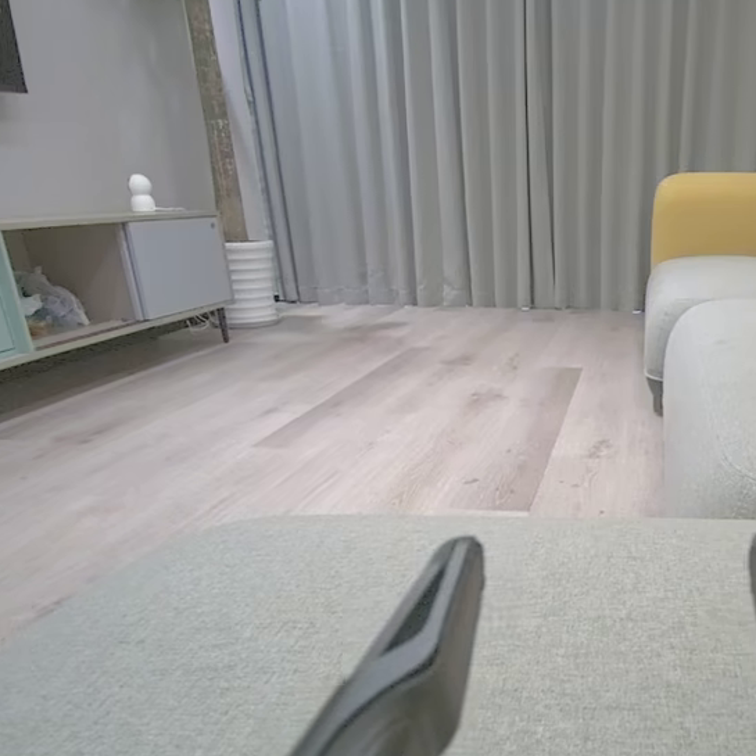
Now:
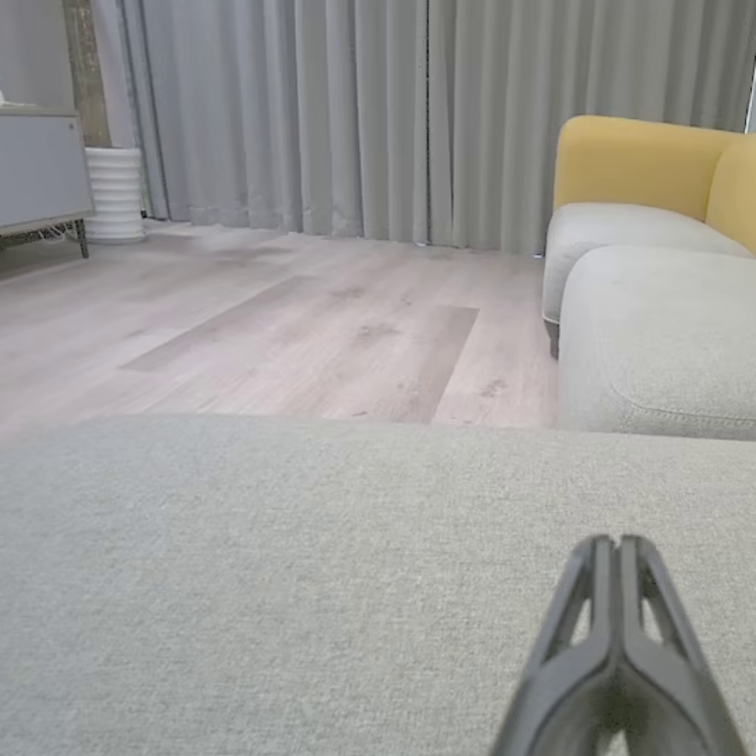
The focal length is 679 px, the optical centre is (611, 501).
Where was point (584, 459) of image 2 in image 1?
[710, 562]
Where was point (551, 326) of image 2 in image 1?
[654, 384]
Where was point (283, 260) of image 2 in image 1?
[399, 333]
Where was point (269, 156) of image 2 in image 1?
[385, 236]
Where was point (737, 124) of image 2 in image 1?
out of view
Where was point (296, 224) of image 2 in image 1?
[410, 297]
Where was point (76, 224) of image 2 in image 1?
[218, 311]
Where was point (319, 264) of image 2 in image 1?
[431, 334]
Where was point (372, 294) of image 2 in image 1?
[480, 360]
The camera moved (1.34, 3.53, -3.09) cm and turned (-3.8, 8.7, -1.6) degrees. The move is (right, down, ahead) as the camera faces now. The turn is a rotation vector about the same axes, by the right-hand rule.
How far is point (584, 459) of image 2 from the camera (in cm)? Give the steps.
In image 1: (710, 562)
Lens distortion: small
Corrected for the turn = (710, 562) rotated by (3.8, -8.7, 1.6) degrees = (605, 518)
Shift in y = 518 - 459 = 59 px
Pixels from centre = 518 - 501 = 17 px
Depth = (focal length * move down - pixels from centre * move ahead) / shift = (679 * 3.53 - 17 * (-3.09)) / 59 = (2396.87 - (-52.53)) / 59 = 2449.4 / 59 = 41.5 cm
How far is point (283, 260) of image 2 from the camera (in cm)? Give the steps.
In image 1: (399, 333)
Lens distortion: small
Corrected for the turn = (399, 333) rotated by (3.8, -8.7, 1.6) degrees = (280, 264)
Shift in y = 264 - 260 = 4 px, too small to triangulate
Depth by eye ≈ 271.2 cm
